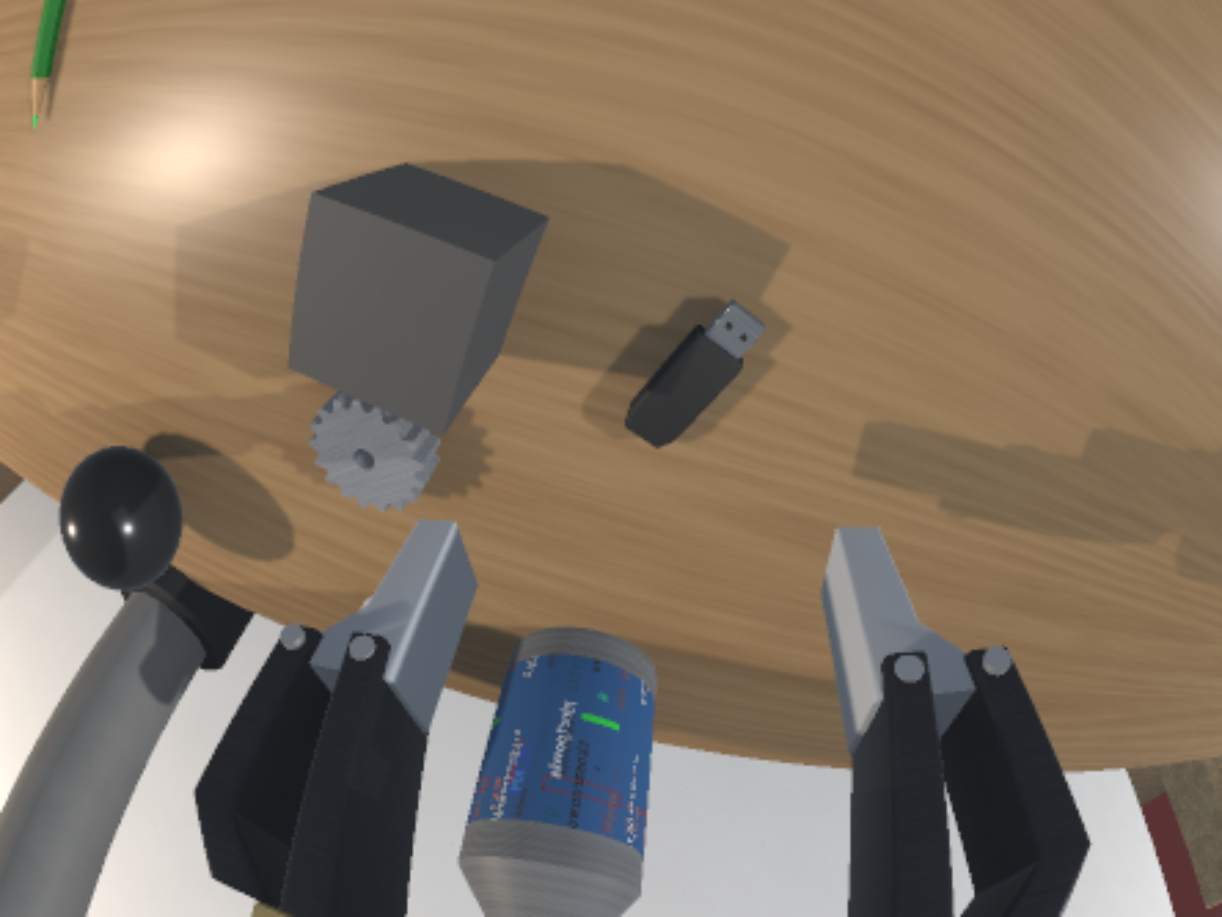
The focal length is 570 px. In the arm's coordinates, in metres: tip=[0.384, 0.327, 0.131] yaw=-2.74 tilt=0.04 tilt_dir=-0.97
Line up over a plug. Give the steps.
Plug: pixel (692, 375)
Spot straight below the gripper: (662, 400)
Error right in the picture ≈ 0.009 m
Error up in the picture ≈ 0.007 m
Picture right, in the arm's axes = (cos(yaw), sin(yaw)) = (cos(-2.74), sin(-2.74)) = (-0.920, -0.391)
Picture up, in the arm's axes = (-sin(yaw), cos(yaw)) = (0.391, -0.920)
Move = error right × picture right + error up × picture up = 0.009 × (-0.920, -0.391) + 0.007 × (0.391, -0.920) = (-0.006, -0.010) m
New position = tip + move = (0.384, 0.327) + (-0.006, -0.010) = (0.378, 0.317) m
Length of the move = √((-0.006)² + (-0.010)²) = 0.012 m
Already lined up (within 0.02 m)? 0.012 < 0.02, so yes
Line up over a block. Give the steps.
Block: pixel (408, 290)
Spot straight below the gripper: (662, 400)
Error right in the picture ≈ -0.050 m
Error up in the picture ≈ 0.047 m
Picture right, in the arm's axes = (cos(yaw), sin(yaw)) = (cos(-2.74), sin(-2.74)) = (-0.920, -0.391)
Picture up, in the arm's axes = (-sin(yaw), cos(yaw)) = (0.391, -0.920)
Move = error right × picture right + error up × picture up = -0.050 × (-0.920, -0.391) + 0.047 × (0.391, -0.920) = (0.064, -0.024) m
New position = tip + move = (0.384, 0.327) + (0.064, -0.024) = (0.448, 0.303) m
Length of the move = √(0.064² + (-0.024)²) = 0.068 m
Already lined up (within 0.02 m)? 0.068 ≥ 0.02, so no
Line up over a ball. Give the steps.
Ball: pixel (119, 519)
Spot straight below the gripper: (662, 400)
Error right in the picture ≈ -0.224 m
Error up in the picture ≈ -0.029 m
Picture right, in the arm's axes = (cos(yaw), sin(yaw)) = (cos(-2.74), sin(-2.74)) = (-0.920, -0.391)
Picture up, in the arm's axes = (-sin(yaw), cos(yaw)) = (0.391, -0.920)
Move = error right × picture right + error up × picture up = -0.224 × (-0.920, -0.391) + (-0.029) × (0.391, -0.920) = (0.195, 0.114) m
New position = tip + move = (0.384, 0.327) + (0.195, 0.114) = (0.579, 0.441) m
Length of the move = √(0.195² + 0.114²) = 0.226 m
Already lined up (within 0.02 m)? 0.226 ≥ 0.02, so no
